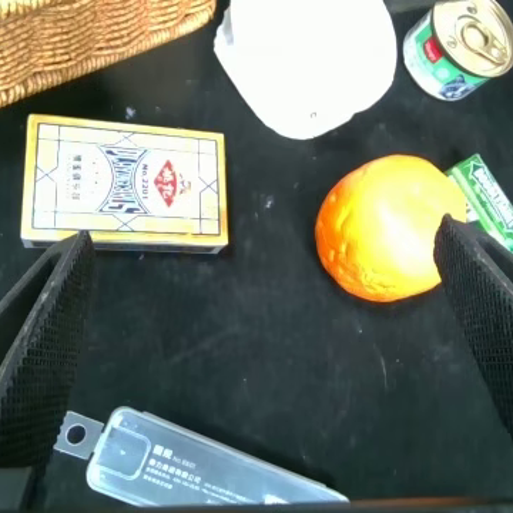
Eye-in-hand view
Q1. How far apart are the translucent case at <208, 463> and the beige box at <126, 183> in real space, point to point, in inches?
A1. About 5.3in.

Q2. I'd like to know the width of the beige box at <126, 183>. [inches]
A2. About 2.4in.

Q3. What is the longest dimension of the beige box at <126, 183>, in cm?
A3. About 9.5cm.

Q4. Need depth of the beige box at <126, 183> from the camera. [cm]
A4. About 22.1cm.

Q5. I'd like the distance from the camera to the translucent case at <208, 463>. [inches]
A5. About 8.1in.

